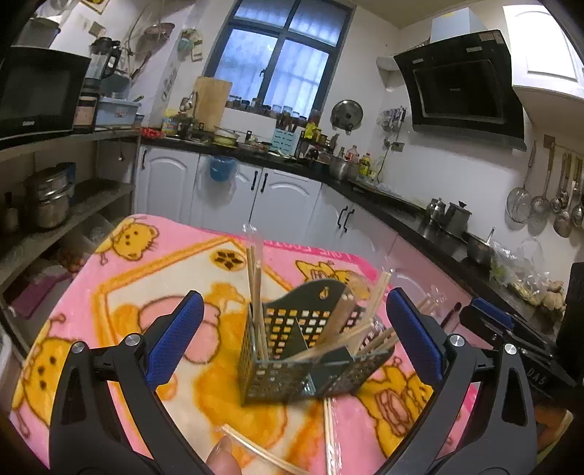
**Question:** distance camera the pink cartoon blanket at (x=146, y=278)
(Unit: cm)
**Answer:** 36.3

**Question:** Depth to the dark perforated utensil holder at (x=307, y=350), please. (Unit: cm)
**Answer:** 20.7

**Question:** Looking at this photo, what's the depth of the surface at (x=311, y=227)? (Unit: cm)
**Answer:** 153.7

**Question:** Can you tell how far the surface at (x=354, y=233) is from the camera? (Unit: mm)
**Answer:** 1033

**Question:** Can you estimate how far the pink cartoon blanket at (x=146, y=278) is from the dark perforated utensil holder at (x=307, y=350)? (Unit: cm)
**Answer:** 33.6

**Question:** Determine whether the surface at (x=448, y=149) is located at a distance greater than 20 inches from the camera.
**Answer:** Yes.

